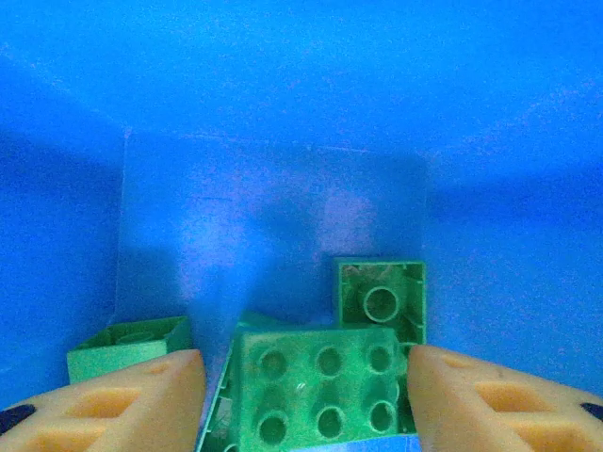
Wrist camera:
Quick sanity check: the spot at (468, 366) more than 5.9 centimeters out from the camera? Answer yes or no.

Yes

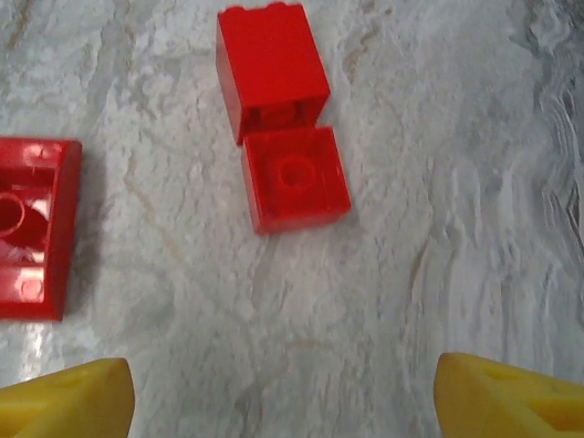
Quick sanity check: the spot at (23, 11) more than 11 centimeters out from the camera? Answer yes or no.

Yes

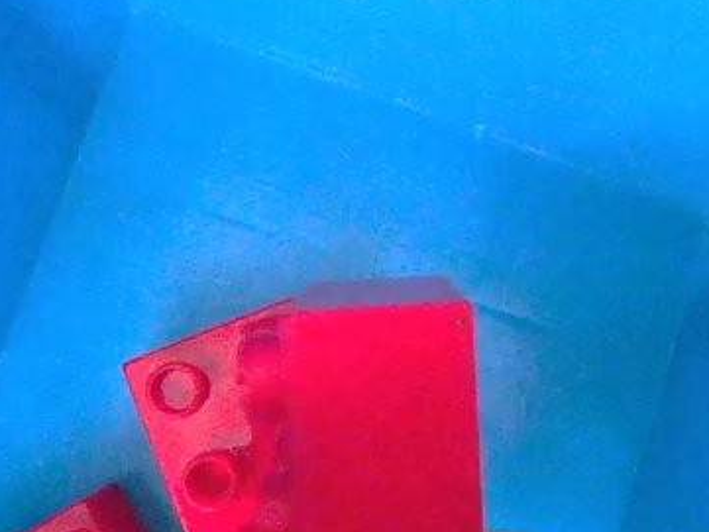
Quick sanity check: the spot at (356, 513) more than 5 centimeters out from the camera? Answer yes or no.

Yes

